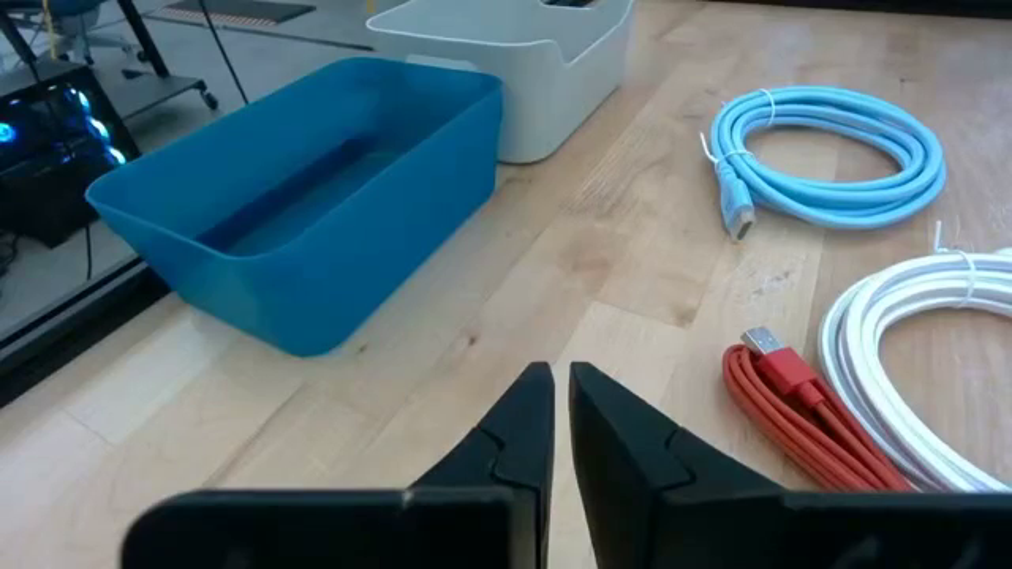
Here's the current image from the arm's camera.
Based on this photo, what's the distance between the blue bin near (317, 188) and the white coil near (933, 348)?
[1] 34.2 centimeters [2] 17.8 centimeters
1
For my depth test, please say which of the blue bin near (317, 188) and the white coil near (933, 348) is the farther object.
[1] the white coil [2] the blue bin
2
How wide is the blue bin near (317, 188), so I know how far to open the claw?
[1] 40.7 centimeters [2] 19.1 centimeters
2
